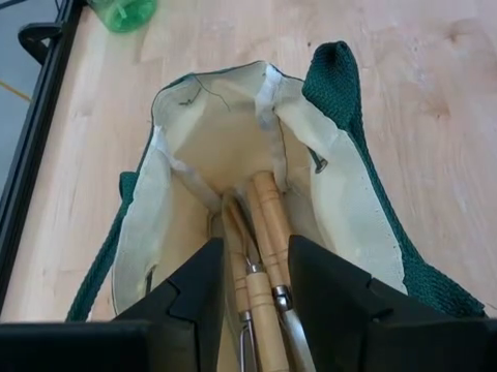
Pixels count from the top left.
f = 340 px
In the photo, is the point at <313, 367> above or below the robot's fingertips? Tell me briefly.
The point at <313, 367> appears below the robot's fingertips in the photo.
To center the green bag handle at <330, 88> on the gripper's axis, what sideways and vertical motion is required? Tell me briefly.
Move the gripper 4.1cm to the right and 4.6cm up.
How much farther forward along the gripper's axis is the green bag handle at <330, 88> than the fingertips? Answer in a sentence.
Ignoring sideways offset, the green bag handle at <330, 88> is ahead of the fingertips along the tool axis by 7.0cm.
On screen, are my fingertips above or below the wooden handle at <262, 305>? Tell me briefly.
In the photo, the fingertips are above the wooden handle at <262, 305>.
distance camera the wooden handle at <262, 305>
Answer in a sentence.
Along the camera's viewing axis, the wooden handle at <262, 305> is 24.1cm out.
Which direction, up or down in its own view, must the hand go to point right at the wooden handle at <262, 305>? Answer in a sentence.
In this camera frame, the fingers aim at the wooden handle at <262, 305> once they move down.
